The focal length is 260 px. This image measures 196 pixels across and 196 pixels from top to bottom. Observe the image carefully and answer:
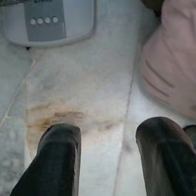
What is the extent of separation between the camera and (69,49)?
2.088 feet

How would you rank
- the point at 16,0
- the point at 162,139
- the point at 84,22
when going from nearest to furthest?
the point at 162,139
the point at 16,0
the point at 84,22

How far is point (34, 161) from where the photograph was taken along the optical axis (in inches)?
2.73

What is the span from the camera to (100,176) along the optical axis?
24.35 inches

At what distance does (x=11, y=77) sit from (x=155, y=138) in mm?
623

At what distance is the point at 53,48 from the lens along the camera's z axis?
25.32 inches

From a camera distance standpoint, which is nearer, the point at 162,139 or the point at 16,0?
the point at 162,139

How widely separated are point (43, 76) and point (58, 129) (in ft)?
1.88

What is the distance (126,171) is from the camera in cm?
61.2

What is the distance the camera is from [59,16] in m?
0.60

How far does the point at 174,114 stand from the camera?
1.979 feet

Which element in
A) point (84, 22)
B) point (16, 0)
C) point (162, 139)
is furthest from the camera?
point (84, 22)

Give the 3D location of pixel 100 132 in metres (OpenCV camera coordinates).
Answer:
(0.007, 0.085, 0.626)

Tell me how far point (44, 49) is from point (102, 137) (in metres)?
0.26

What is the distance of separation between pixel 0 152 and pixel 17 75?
20.6 centimetres

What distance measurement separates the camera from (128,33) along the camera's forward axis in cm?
63.3

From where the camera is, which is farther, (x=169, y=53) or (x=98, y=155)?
(x=98, y=155)

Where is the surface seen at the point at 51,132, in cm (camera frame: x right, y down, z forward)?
(-1.6, 1.2, 8.6)

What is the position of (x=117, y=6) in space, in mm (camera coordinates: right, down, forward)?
(48, -221, 641)

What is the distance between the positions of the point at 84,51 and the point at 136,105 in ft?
0.59

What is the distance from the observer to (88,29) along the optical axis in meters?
0.61

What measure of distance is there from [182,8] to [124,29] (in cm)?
30.9
